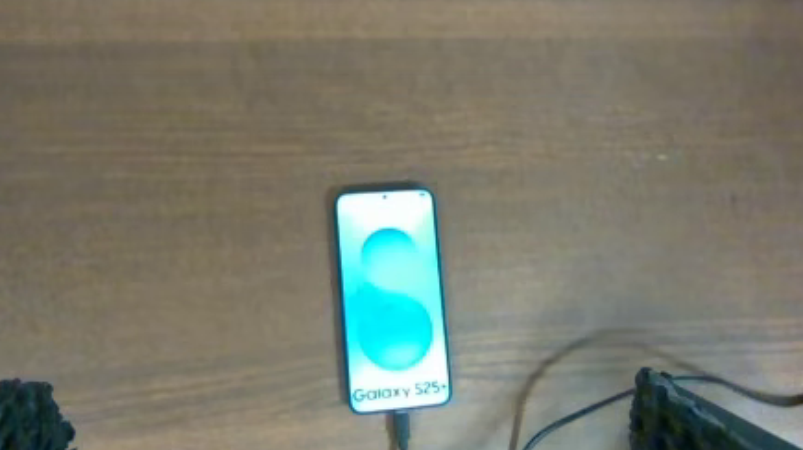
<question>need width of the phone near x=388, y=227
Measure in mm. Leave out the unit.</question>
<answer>74</answer>
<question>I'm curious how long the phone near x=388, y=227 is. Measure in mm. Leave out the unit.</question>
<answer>158</answer>
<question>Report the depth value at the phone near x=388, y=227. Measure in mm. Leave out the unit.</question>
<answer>442</answer>
